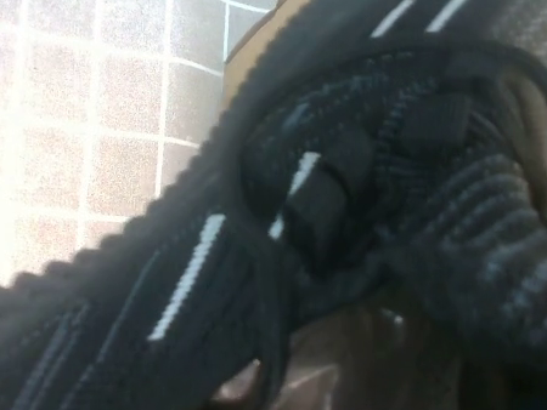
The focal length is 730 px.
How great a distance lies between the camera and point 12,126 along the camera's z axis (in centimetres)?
37.9

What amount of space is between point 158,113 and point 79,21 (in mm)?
67

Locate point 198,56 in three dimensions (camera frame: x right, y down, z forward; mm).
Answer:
(-45, -89, 438)

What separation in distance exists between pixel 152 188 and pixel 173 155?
2.4 centimetres

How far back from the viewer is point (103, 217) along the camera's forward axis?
389 mm

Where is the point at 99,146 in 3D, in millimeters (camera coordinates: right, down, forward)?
(-95, -32, 397)

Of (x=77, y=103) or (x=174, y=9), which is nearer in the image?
(x=77, y=103)

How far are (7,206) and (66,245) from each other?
0.035 m

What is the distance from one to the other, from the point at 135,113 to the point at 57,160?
0.053m

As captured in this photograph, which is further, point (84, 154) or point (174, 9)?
point (174, 9)

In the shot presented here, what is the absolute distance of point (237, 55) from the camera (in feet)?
1.405

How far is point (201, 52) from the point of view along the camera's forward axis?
44.0cm

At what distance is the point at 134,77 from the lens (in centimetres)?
41.6

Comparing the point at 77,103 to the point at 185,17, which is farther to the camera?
the point at 185,17

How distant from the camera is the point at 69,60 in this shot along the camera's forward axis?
1.316 ft

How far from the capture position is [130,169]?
402 mm

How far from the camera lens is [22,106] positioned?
38.4 cm

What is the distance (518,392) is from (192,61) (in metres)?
0.370

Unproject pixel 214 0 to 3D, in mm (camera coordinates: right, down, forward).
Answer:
(-36, -126, 452)

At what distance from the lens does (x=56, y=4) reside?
1.330 feet

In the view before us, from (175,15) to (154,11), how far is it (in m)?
0.013
